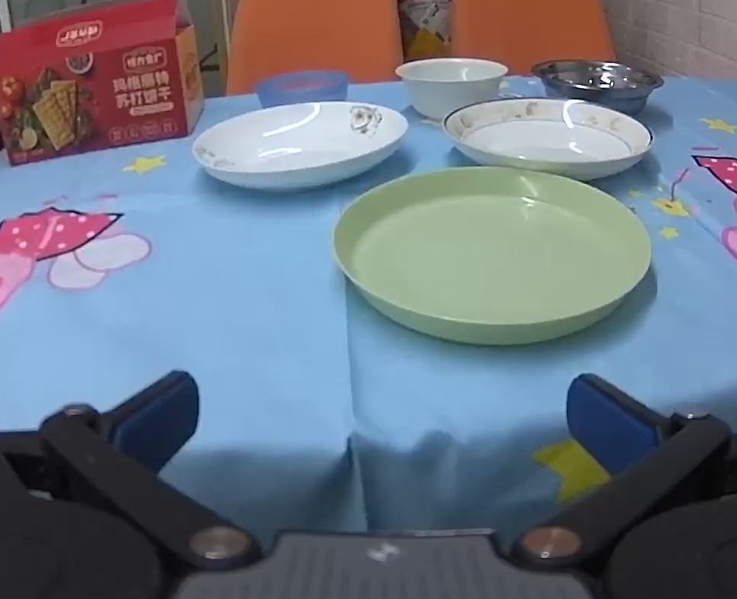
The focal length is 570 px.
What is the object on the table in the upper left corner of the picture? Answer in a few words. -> A red cracker box
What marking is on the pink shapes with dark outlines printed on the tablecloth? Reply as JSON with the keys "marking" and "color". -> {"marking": "dots", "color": "white"}
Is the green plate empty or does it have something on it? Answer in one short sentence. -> The green plate is empty.
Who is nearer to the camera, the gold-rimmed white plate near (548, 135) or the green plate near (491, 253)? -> The green plate
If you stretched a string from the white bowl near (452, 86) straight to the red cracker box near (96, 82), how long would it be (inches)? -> 14.7 in
